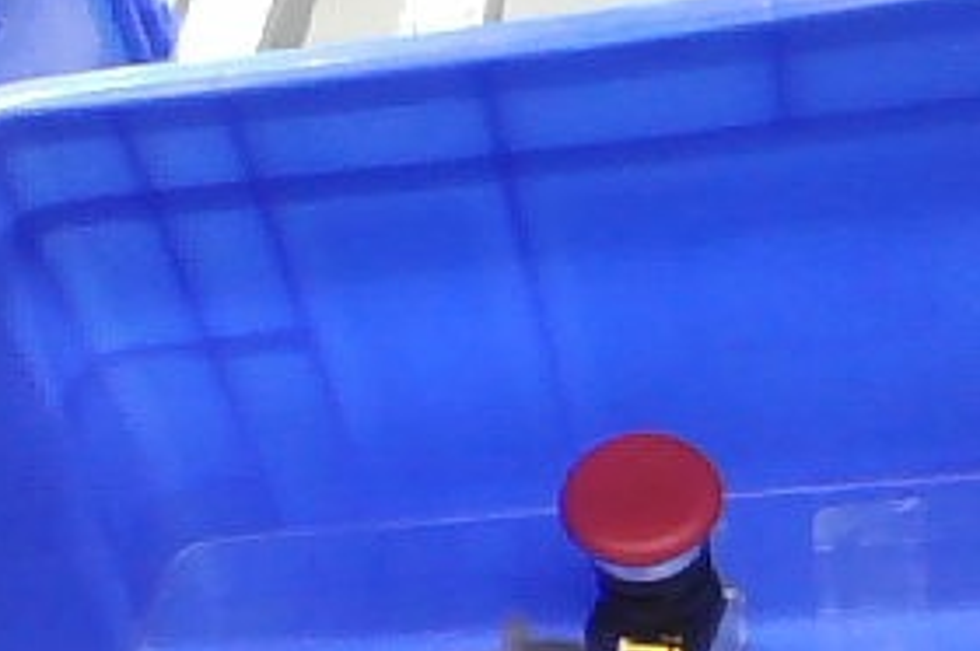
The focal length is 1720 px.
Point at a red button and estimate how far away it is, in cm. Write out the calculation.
Position in the image: (642, 498)
Edges: (561, 500), (722, 500)
Span in pixels = 722 − 561 = 161 px
True span ≈ 3.8 cm
Distance = focal length × true span ÷ span in pixels = 1720 × 3.8 ÷ 161 = 40.6 cm
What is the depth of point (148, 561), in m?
0.510
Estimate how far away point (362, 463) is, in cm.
50.1
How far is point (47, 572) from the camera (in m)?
0.451
